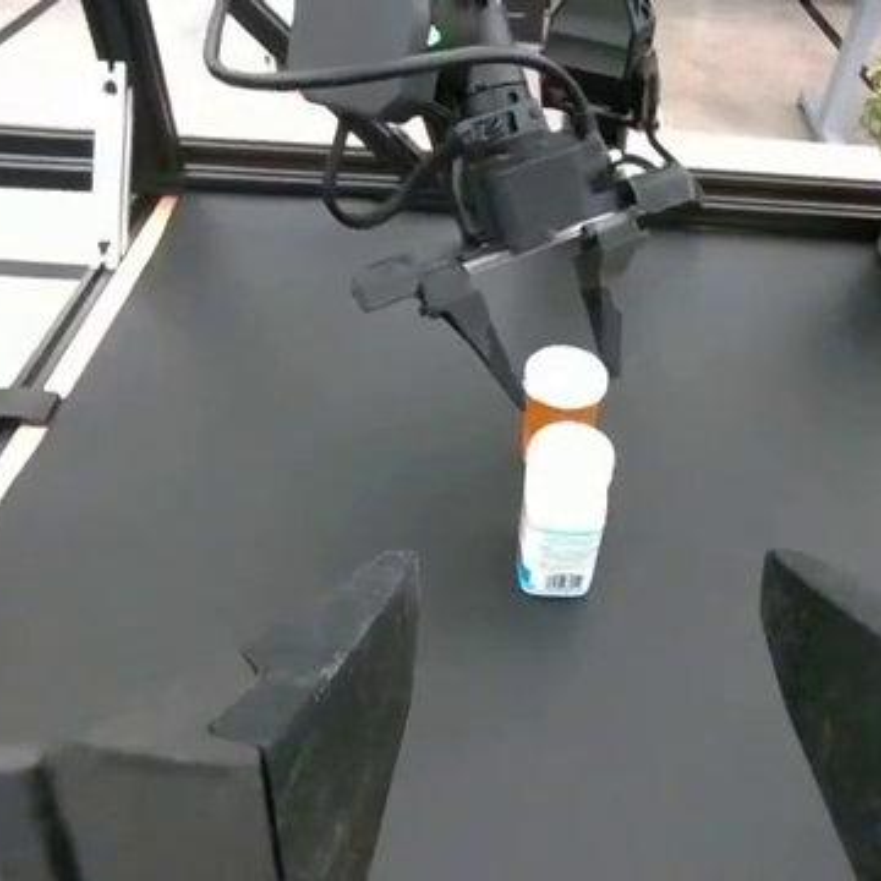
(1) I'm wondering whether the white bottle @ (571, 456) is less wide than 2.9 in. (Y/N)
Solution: Y
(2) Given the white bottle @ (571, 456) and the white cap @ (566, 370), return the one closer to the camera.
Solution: the white bottle
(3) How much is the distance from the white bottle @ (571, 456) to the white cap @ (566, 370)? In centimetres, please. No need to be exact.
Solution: approximately 8 cm
